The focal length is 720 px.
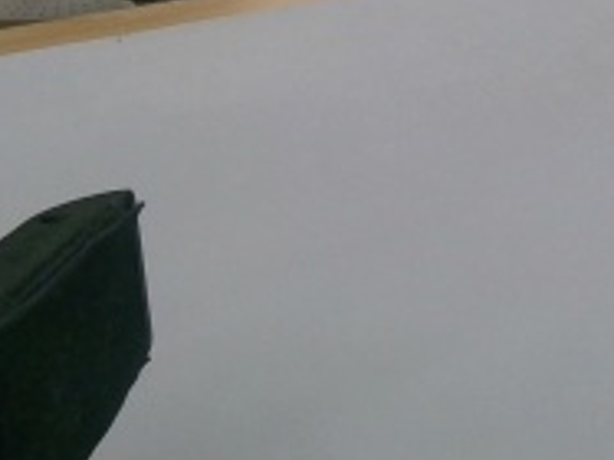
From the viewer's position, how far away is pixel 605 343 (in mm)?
204

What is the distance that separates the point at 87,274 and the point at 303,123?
0.797 feet

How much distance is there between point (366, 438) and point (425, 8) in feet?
1.01

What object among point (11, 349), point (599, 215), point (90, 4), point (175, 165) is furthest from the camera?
point (90, 4)

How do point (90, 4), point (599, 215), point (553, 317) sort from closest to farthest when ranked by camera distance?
1. point (553, 317)
2. point (599, 215)
3. point (90, 4)

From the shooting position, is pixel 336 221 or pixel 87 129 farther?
pixel 87 129

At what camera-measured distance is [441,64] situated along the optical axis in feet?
1.18

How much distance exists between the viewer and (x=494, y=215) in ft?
0.84

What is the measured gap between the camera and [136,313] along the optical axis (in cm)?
9.2

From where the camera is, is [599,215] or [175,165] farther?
[175,165]

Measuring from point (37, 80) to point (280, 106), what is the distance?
12.2 centimetres

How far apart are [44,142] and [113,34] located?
155 mm

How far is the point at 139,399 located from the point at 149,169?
11.6cm

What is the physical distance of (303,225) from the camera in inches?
10.17

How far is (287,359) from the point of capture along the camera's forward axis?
0.21 meters

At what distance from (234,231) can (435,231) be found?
71 mm

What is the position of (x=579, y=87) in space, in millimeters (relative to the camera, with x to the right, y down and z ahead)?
(135, -70, 334)

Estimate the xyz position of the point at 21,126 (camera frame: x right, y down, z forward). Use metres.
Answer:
(-0.122, -0.046, 0.326)

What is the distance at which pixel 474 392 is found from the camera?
19.4 cm

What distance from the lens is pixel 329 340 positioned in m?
0.21

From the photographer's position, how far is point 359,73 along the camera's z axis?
0.35 m

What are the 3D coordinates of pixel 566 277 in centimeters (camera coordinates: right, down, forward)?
(8.5, 1.6, 22.7)
